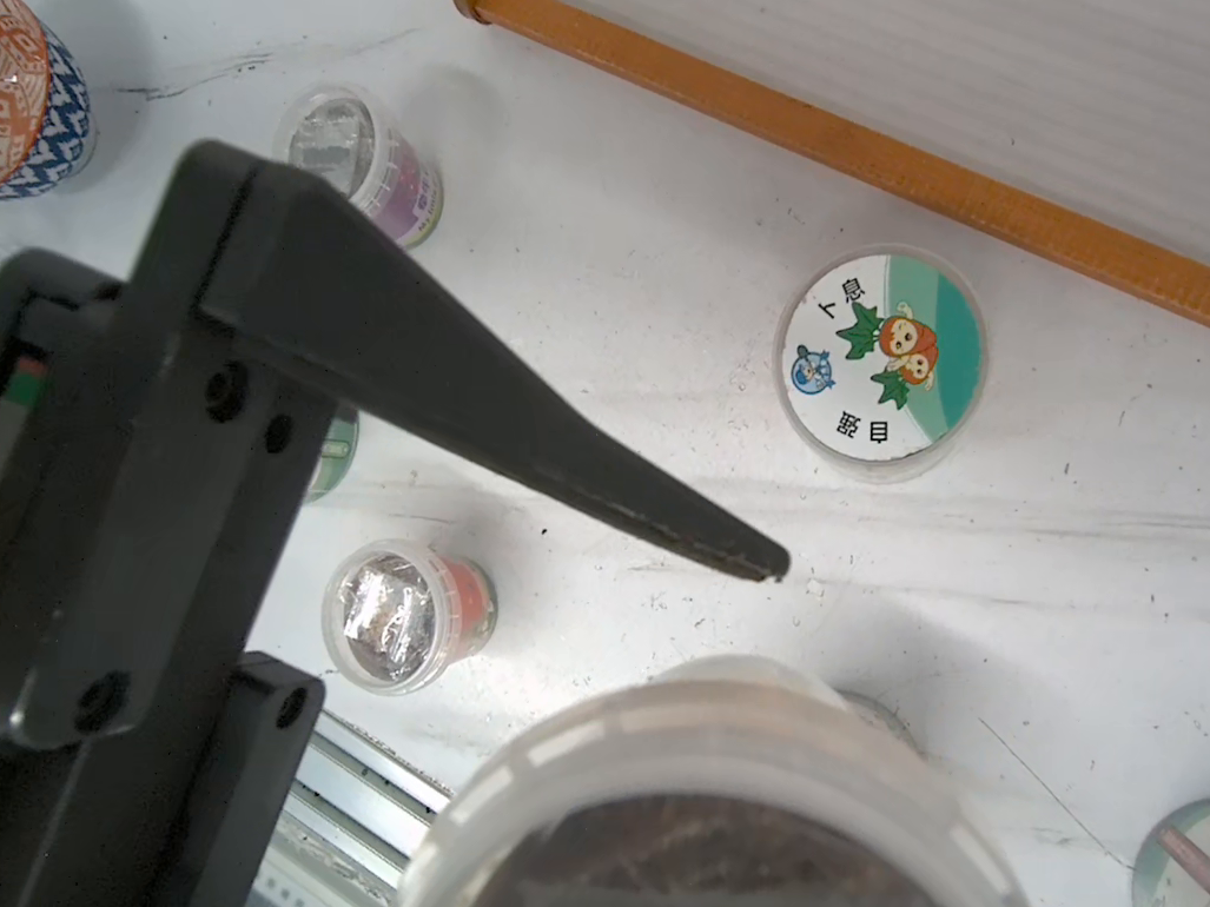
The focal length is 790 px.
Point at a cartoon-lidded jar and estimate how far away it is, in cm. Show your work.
Location: (877, 361)
Edges: (883, 252), (883, 465)
Size in pixels = 465 - 252 = 213 px
Physical size ≈ 7.7 cm
Depth = focal length · physical size / size in pixels = 790 · 7.7 / 213 = 28.6 cm
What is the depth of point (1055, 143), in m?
0.372
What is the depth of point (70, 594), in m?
0.088
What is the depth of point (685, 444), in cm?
41.3
